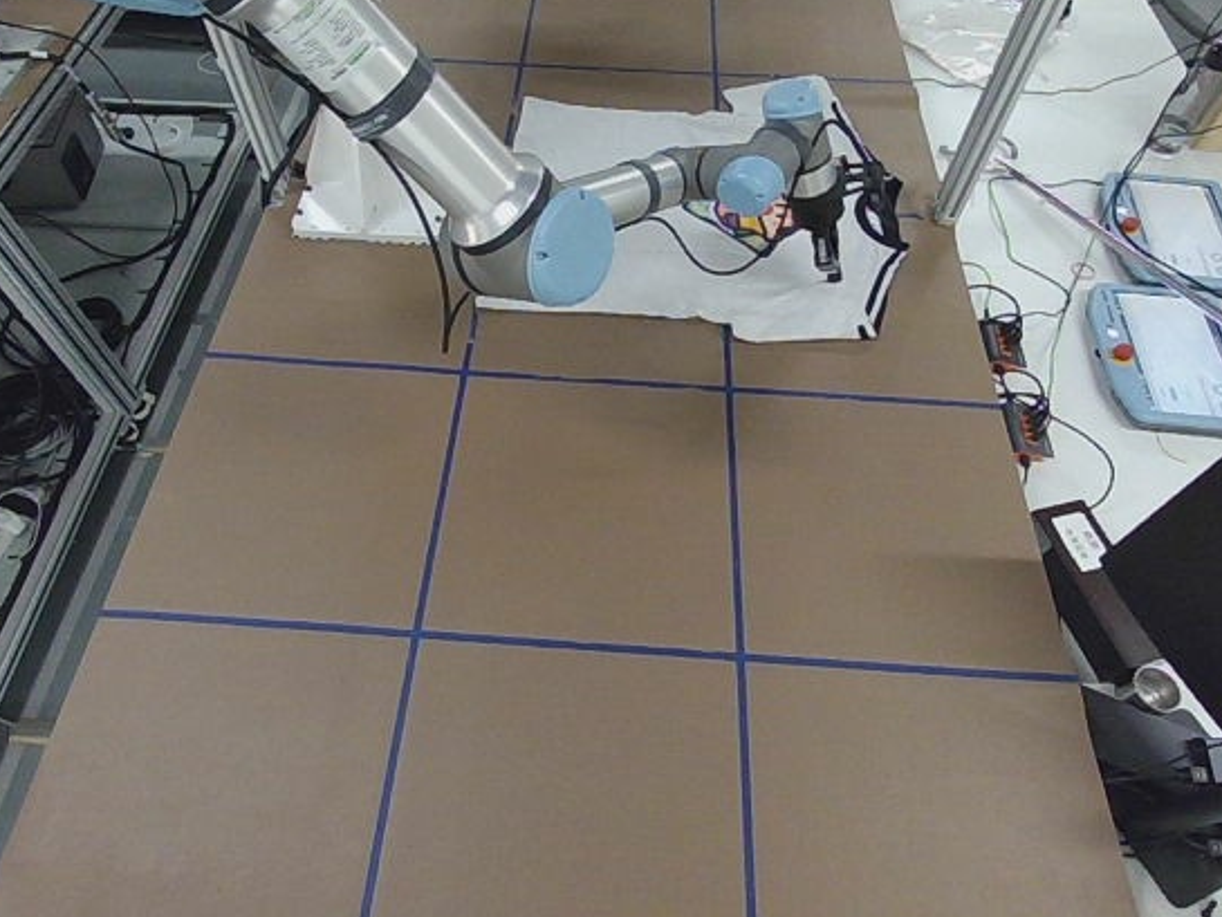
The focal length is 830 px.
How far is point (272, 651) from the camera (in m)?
1.009
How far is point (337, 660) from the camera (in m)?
1.007
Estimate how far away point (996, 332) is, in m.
1.386
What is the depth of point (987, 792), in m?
0.921
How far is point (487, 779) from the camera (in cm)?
92.8
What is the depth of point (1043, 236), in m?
1.576
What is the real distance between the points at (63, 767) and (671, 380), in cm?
90.7
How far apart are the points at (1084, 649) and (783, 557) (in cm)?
42.4
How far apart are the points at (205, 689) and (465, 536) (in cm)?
35.5
